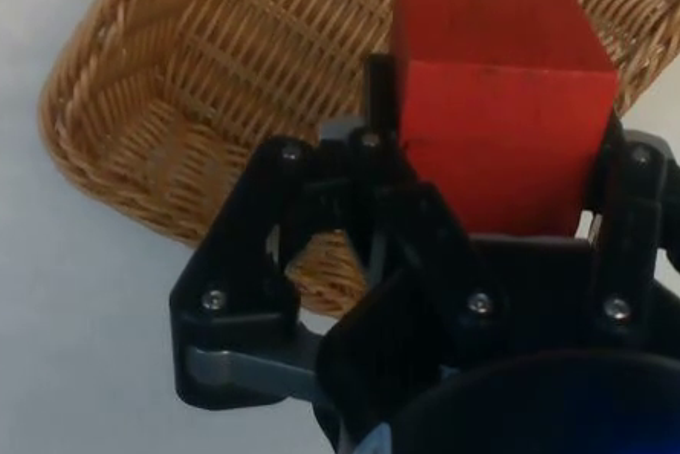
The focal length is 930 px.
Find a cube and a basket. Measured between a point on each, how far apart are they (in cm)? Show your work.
Cube: pixel (498, 103), depth ≈ 19.0 cm
Basket: pixel (231, 35), depth ≈ 38.8 cm
Offset in the image plane ≈ 10.1 cm
Depth offset = 38.8 - 19.0 = 19.8 cm
Distance = √(offset in the image plane² + depth offset²) = √(10.1² + 19.8²) = 22.2 cm
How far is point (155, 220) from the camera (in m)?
0.370
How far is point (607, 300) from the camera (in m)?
0.138
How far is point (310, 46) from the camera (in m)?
0.391
